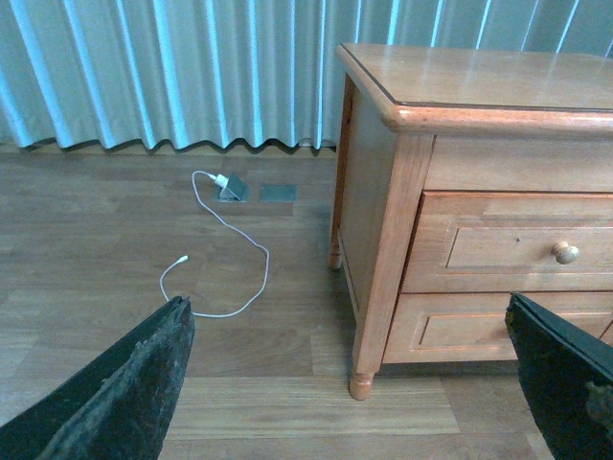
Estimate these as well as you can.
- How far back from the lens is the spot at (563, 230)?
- Roughly 463 millimeters.
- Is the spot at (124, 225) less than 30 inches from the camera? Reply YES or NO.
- NO.
